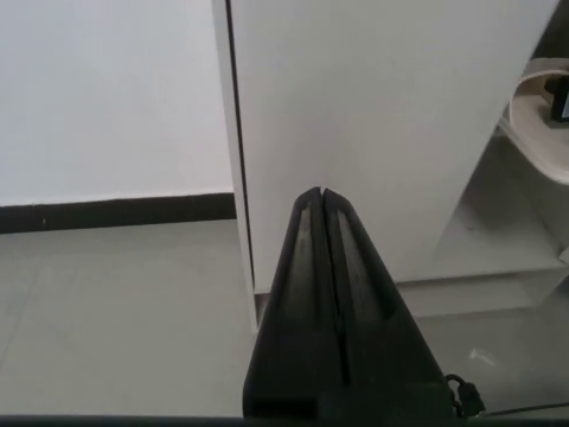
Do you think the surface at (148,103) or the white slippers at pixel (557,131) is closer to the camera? the white slippers at pixel (557,131)
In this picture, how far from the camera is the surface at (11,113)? 64.0 centimeters
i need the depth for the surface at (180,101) 65.5 centimeters
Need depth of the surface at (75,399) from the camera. 62.7 centimeters
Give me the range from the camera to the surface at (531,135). 43.0 centimeters
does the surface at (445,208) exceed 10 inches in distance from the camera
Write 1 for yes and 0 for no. 1
